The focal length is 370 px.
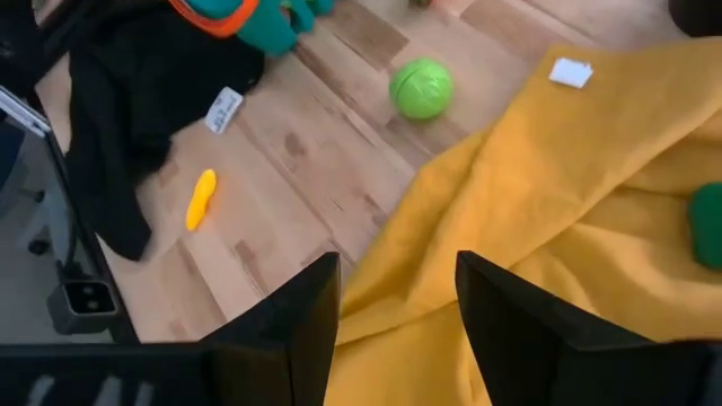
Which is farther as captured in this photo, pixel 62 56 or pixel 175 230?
pixel 62 56

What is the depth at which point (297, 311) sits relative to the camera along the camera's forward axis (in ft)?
0.23

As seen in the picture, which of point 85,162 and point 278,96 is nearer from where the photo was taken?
point 278,96

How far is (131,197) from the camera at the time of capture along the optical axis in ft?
1.31

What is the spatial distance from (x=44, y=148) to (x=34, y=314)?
1641 mm

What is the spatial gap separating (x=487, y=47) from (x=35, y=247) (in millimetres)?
2221

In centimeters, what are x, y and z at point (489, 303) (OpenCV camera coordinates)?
(2.7, 2.2, 8.2)

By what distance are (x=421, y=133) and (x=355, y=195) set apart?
0.08 m

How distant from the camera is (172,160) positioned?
42.0 centimetres

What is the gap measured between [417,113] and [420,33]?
0.338ft

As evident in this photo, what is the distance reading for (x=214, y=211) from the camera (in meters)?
0.38

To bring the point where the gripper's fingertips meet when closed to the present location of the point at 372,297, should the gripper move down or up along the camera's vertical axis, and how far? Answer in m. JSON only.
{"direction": "down", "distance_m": 0.053}

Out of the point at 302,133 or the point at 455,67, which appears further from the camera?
the point at 302,133

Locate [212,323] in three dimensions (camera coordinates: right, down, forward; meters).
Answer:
(-0.147, 0.113, 0.343)

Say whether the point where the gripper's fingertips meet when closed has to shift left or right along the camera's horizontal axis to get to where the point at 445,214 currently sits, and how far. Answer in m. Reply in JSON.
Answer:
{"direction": "right", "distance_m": 0.045}

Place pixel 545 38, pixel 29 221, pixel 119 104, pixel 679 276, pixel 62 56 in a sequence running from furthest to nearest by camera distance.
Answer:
pixel 29 221, pixel 62 56, pixel 119 104, pixel 545 38, pixel 679 276

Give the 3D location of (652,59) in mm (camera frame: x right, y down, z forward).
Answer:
(195, -99, 249)

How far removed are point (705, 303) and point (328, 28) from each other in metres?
0.39

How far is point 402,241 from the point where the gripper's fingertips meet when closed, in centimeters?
17.4

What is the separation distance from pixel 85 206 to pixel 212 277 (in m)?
0.20

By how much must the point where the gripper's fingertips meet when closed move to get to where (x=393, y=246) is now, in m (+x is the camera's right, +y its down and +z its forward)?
(0.008, 0.015, 0.174)

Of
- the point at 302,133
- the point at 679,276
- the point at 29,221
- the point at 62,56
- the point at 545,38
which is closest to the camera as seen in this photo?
the point at 679,276

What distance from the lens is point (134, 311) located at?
378mm

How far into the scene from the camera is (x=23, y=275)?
172.7 cm

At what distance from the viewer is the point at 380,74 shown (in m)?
0.36

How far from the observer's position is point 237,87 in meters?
0.41

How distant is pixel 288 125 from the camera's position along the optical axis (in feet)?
1.24
